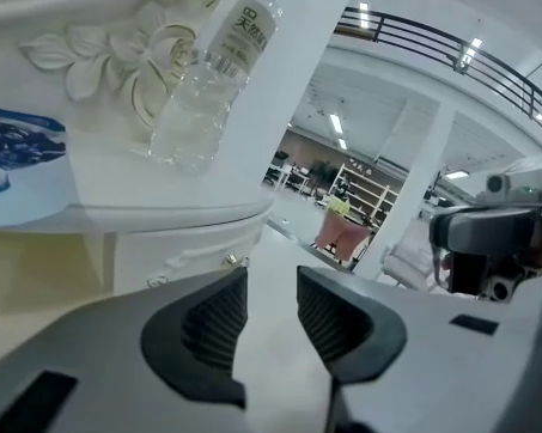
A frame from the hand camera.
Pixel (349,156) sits 4.238 m from the camera.
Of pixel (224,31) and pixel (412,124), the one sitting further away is pixel (412,124).
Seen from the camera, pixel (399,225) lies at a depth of 1.799 m.
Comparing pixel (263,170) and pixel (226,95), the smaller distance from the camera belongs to pixel (226,95).
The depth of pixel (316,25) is 0.290 m.
